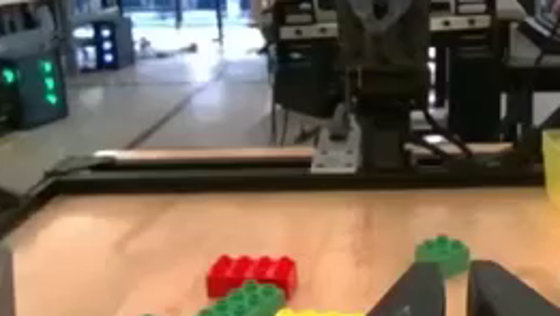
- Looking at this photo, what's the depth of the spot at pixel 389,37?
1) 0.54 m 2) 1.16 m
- 1
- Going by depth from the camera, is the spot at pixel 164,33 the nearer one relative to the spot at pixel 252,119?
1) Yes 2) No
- 2
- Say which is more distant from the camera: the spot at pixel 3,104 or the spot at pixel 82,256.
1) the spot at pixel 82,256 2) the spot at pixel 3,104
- 2
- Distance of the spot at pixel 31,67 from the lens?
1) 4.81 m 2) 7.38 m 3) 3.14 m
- 1
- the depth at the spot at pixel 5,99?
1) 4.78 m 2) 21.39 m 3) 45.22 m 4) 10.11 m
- 1
